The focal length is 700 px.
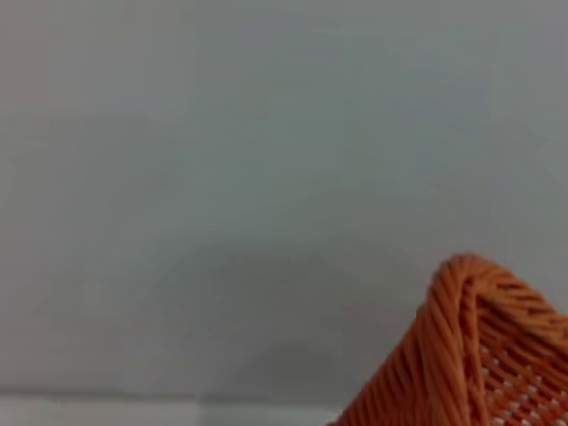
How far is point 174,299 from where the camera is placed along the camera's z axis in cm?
33.1

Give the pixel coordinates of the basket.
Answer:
(481, 409)

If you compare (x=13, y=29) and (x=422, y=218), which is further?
(x=422, y=218)

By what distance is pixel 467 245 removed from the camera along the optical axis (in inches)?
13.18

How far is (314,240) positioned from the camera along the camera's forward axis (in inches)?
12.44

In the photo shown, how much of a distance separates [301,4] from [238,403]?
9.93 inches

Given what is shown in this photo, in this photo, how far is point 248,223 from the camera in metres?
0.30

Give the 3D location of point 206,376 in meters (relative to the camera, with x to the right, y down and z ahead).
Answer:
(-0.043, 0.091, 0.387)

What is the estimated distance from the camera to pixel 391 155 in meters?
0.28

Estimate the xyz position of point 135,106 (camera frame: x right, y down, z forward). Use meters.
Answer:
(-0.053, -0.038, 0.250)

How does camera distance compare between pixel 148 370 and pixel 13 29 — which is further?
pixel 148 370

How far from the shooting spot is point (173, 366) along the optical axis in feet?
1.23

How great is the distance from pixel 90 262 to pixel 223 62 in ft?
0.38

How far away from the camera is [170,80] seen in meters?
0.24

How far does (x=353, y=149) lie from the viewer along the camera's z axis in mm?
277

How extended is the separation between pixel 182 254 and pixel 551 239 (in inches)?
6.96

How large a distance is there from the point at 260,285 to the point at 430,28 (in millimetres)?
147
